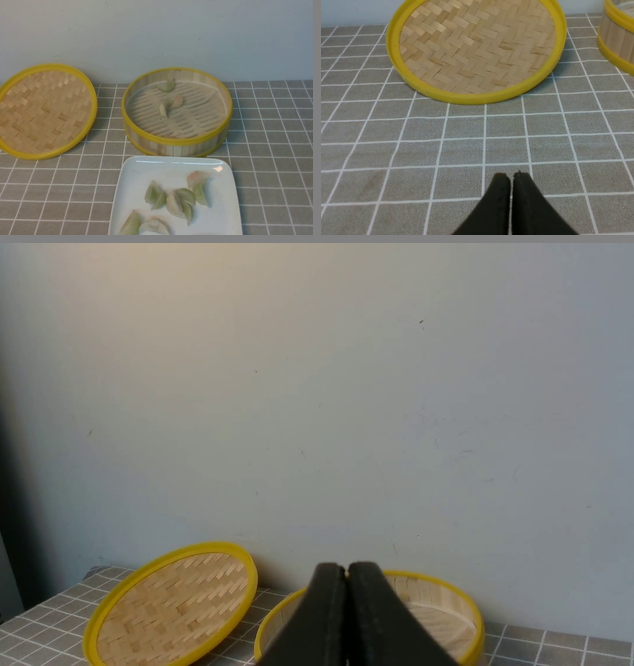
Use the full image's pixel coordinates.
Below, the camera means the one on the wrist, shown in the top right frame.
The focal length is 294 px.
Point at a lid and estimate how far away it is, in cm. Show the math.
Position in the image: (477, 49)
Edges: (387, 52), (562, 52)
Apparent size = 562 − 387 = 175 px
Physical size ≈ 23.9 cm
Depth = focal length × physical size / apparent size = 294 × 23.9 / 175 = 40.2 cm
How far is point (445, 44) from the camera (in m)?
0.45
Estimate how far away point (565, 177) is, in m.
0.28
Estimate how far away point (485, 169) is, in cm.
29.5
